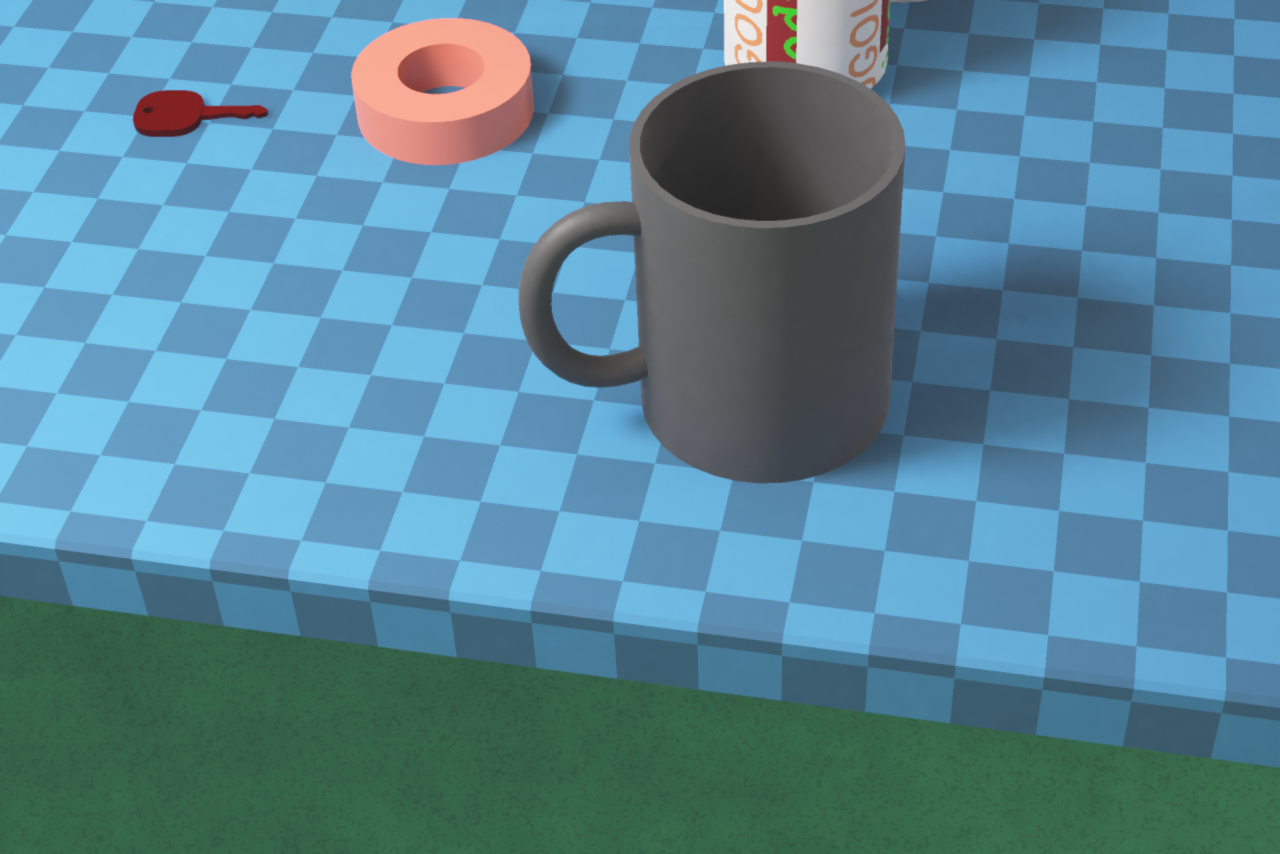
the key at pixel [183, 113] distance to camera - 81.3 cm
the mug at pixel [749, 297] → the key at pixel [183, 113] length - 29.1 cm
foreground pick, the mug at pixel [749, 297] vs point [1089, 99] - The mug at pixel [749, 297]
camera-to-point [445, 108] distance - 78.2 cm
nearer the camera, point [811, 239] or point [380, 162] - Point [811, 239]
point [224, 26] range from camera - 85.9 cm
